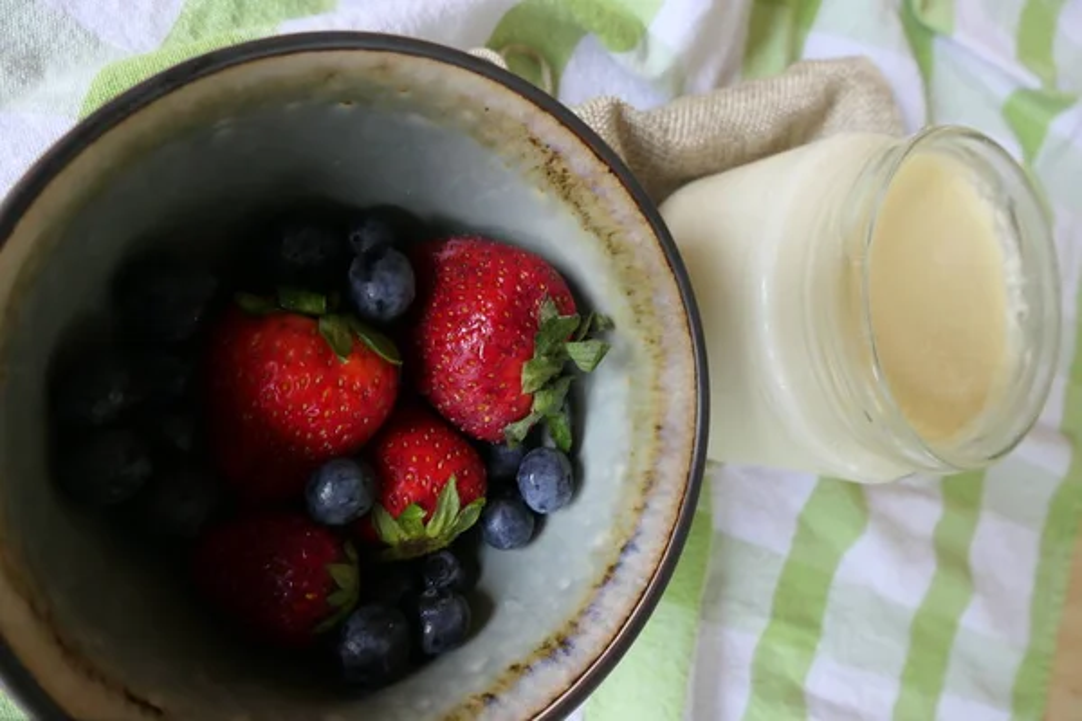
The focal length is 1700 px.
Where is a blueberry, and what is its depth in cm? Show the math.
Location: (165, 300)
Edges: (118, 303), (217, 292)
Apparent size = √((217 − 118)² + (303 − 292)²) = 100 px
Physical size ≈ 1.8 cm
Distance from the camera = focal length × physical size / apparent size = 1700 × 1.8 / 100 = 30.6 cm
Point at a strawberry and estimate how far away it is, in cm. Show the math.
Location: (293, 393)
Edges: (226, 480), (348, 318)
Apparent size = √((348 − 226)² + (480 − 318)²) = 203 px
Physical size ≈ 3.8 cm
Distance from the camera = focal length × physical size / apparent size = 1700 × 3.8 / 203 = 31.8 cm
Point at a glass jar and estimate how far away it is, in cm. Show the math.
Location: (871, 303)
Edges: (695, 289), (1059, 318)
Apparent size = √((1059 − 695)² + (318 − 289)²) = 365 px
Physical size ≈ 7.4 cm
Distance from the camera = focal length × physical size / apparent size = 1700 × 7.4 / 365 = 34.5 cm
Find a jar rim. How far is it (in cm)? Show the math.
Location: (1036, 319)
Edges: (971, 128), (985, 464)
Apparent size = √((985 − 971)² + (464 − 128)²) = 336 px
Physical size ≈ 6.9 cm
Distance from the camera = focal length × physical size / apparent size = 1700 × 6.9 / 336 = 34.9 cm
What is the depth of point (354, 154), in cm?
31.5
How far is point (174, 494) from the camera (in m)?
0.304
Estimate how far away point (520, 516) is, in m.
0.318
